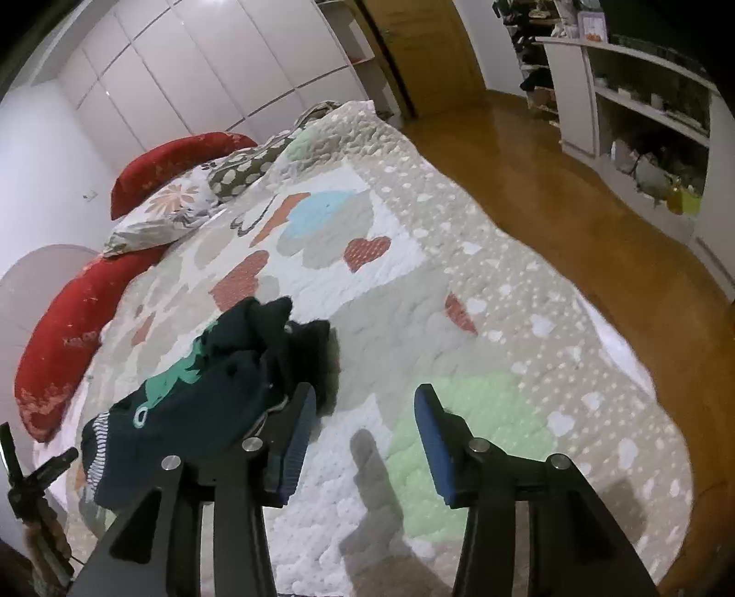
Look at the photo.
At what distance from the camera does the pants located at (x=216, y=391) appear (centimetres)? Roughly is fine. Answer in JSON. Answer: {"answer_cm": 19}
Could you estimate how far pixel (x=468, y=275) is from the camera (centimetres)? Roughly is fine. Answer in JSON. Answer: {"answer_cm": 20}
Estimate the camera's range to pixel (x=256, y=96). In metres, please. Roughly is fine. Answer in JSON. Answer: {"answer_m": 1.44}
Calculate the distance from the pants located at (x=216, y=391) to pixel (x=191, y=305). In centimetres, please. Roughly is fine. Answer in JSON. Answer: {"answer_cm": 22}
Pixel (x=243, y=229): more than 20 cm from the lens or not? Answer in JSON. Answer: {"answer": true}
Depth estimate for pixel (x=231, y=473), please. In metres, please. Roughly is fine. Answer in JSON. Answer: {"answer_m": 0.06}
